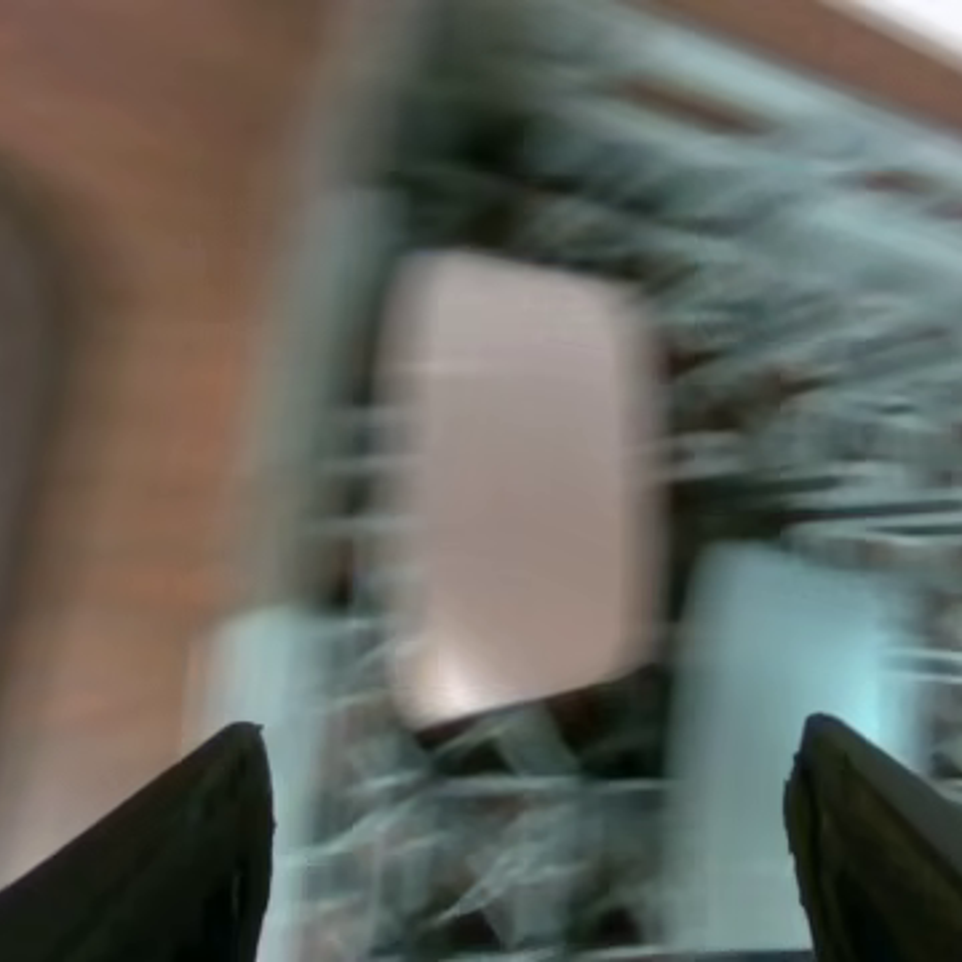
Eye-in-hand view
If I wanted my jaws lined up with the light blue bowl at (778, 698), how far would I slide sideways in mm? Roughly is fine.

67 millimetres right

Along the approach vector, what's the offset from the TCP to the light blue bowl at (778, 698) in mm? Roughly is fine.

Approximately 109 millimetres

